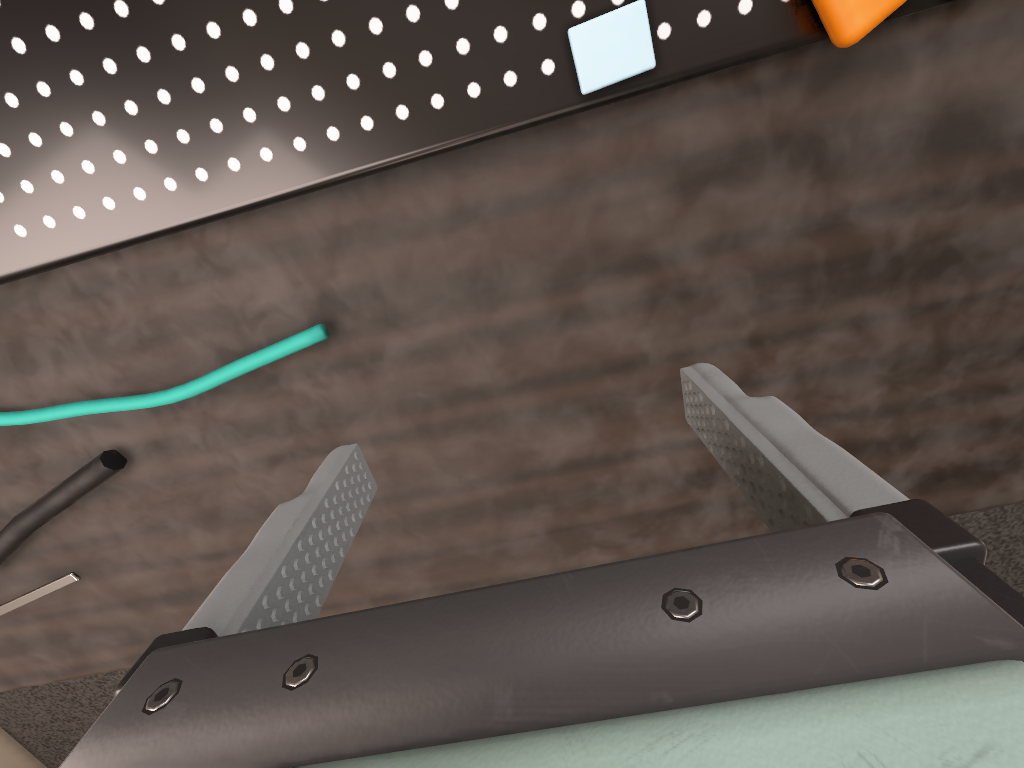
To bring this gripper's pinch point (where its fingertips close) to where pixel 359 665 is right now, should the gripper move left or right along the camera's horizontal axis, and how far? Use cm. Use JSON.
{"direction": "left", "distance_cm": 2.2}

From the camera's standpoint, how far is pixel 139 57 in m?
0.260

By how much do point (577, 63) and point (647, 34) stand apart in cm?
4.1

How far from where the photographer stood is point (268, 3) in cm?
24.9

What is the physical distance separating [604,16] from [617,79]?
31 mm

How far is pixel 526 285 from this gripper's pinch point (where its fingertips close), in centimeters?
19.3

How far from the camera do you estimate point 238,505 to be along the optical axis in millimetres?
402

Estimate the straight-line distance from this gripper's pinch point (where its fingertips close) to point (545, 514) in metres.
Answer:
0.275

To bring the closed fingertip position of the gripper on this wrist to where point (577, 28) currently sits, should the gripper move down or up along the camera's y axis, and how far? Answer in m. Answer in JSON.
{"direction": "up", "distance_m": 0.218}

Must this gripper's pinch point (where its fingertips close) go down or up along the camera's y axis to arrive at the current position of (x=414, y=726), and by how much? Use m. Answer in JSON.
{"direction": "down", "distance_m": 0.021}

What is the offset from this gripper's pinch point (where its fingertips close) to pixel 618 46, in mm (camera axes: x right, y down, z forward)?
(59, -210, 102)

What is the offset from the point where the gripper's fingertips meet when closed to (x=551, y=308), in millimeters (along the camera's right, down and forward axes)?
(27, -73, 178)

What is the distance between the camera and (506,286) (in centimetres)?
32.3

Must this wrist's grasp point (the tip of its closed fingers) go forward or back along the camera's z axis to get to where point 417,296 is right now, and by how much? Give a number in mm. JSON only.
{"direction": "forward", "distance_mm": 175}

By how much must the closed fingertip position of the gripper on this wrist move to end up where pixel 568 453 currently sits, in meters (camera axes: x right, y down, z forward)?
(0.046, 0.043, 0.227)

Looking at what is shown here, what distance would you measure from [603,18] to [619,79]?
31 mm

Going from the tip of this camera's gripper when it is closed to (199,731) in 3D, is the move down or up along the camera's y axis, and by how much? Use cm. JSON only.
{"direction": "down", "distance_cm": 2.7}

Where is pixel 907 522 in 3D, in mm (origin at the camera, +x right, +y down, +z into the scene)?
(61, 22, 68)

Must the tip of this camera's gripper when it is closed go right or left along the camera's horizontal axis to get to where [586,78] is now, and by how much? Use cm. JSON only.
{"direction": "right", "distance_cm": 4.1}

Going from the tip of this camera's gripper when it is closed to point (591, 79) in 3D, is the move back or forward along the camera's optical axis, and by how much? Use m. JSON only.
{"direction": "forward", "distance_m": 0.108}
